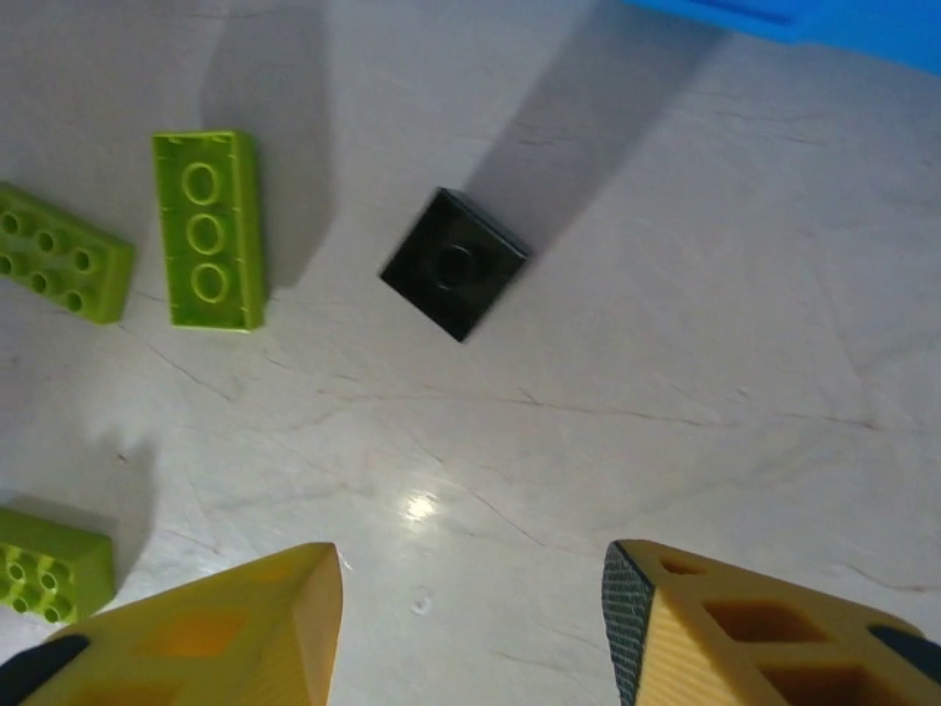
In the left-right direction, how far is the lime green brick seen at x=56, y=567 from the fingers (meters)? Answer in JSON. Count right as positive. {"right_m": -0.169}
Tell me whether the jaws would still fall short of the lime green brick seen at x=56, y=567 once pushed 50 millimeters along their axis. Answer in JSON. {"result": true}
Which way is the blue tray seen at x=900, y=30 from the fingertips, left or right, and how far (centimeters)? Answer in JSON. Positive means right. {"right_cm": 8.2}
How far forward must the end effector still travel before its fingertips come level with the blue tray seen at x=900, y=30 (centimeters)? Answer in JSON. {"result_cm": 5.9}
